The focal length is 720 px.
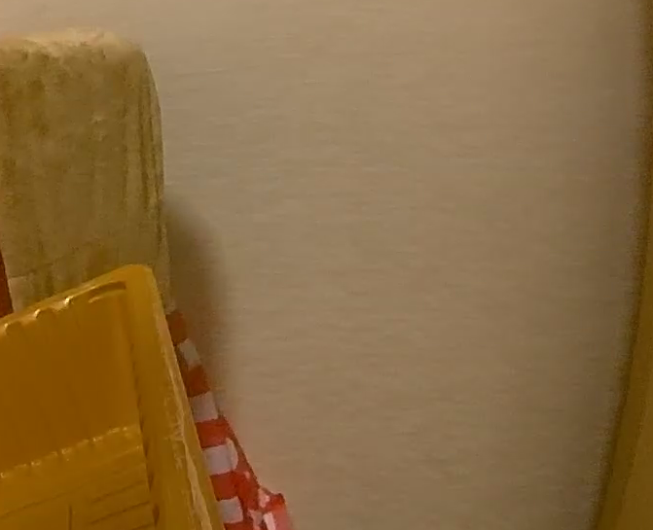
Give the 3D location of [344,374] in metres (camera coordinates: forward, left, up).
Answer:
(0.708, -0.018, -0.106)

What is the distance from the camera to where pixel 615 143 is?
68.2 centimetres

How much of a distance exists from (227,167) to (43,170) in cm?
28.0

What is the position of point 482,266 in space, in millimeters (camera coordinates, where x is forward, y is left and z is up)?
(697, -151, 1)

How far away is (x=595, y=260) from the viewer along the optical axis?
71.0cm

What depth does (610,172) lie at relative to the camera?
0.689 meters

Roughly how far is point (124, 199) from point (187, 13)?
232 millimetres

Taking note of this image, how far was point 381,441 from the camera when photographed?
2.398ft

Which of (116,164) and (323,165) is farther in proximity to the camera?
(323,165)

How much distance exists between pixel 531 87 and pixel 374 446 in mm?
391

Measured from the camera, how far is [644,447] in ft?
2.003

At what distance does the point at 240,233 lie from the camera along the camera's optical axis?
26.00 inches

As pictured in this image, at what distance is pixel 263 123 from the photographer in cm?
63.9

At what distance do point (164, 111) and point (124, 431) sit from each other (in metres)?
0.406

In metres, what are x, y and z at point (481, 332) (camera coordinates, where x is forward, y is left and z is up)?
(0.714, -0.155, -0.062)

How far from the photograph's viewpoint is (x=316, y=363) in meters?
0.701

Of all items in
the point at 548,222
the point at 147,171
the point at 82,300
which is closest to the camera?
the point at 82,300

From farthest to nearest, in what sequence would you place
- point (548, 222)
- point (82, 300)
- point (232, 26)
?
point (548, 222) → point (232, 26) → point (82, 300)

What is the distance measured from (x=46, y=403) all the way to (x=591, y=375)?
617mm

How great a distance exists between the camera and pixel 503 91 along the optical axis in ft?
2.155

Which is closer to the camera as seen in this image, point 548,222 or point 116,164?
point 116,164

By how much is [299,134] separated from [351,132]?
47mm

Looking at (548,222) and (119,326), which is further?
(548,222)
